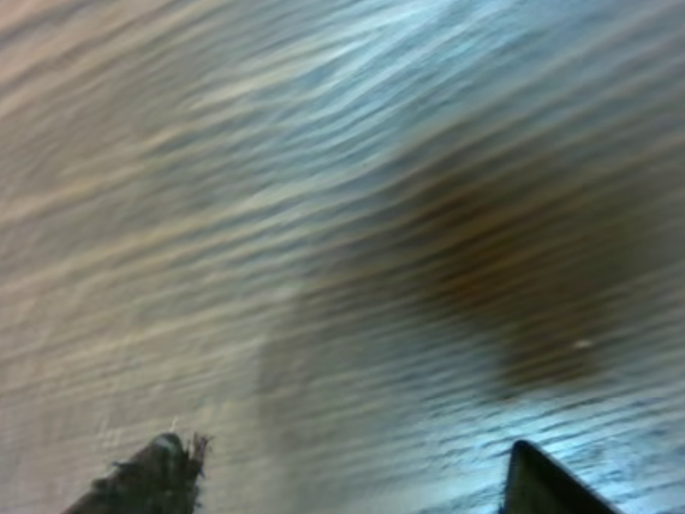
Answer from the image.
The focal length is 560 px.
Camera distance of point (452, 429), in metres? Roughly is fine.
approximately 0.12 metres
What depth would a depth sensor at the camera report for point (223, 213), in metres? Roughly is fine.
approximately 0.12 metres
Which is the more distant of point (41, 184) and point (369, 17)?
point (41, 184)
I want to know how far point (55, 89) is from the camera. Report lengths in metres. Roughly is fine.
approximately 0.12 metres
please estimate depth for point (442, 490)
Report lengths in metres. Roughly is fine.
approximately 0.12 metres
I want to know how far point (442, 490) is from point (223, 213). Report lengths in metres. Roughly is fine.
approximately 0.08 metres
